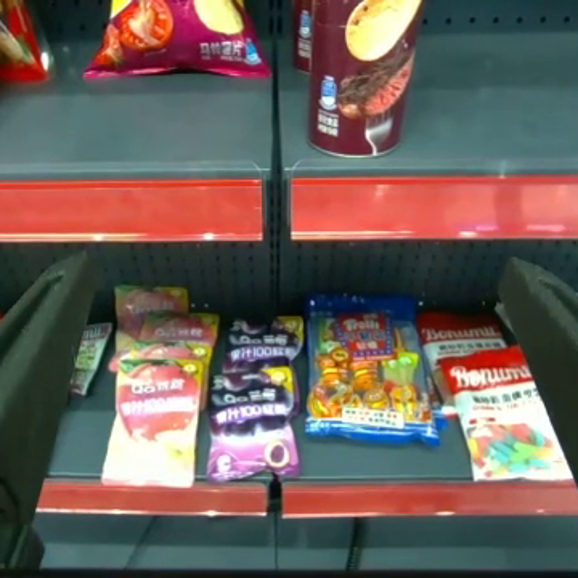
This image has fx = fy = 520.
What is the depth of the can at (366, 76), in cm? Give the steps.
Actual size: about 6.2 cm
Edge pixels: (311, 74), (410, 79)
Apparent size = sqrt((410 - 311)^2 + (79 - 74)^2) = 99 px
Depth = focal length * actual size / apparent size = 520 * 6.2 / 99 = 32.6 cm
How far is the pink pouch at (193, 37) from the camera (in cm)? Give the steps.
Actual size: about 13.7 cm
Edge pixels: (103, 39), (255, 37)
Apparent size = sqrt((255 - 103)^2 + (39 - 37)^2) = 152 px
Depth = focal length * actual size / apparent size = 520 * 13.7 / 152 = 46.9 cm
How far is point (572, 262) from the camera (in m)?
0.77
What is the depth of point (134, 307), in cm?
79.8
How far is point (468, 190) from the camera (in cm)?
32.5
